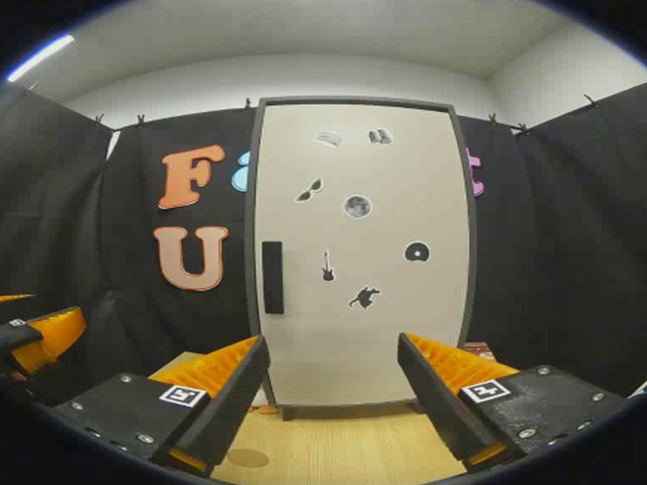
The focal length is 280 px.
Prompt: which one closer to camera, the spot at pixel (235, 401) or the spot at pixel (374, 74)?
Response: The spot at pixel (235, 401)

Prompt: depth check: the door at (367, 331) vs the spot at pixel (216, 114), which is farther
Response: The spot at pixel (216, 114)

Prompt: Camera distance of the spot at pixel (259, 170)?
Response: 0.445 metres

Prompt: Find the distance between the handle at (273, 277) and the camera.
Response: 0.426 metres

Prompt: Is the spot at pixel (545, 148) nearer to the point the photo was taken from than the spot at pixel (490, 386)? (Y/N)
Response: N

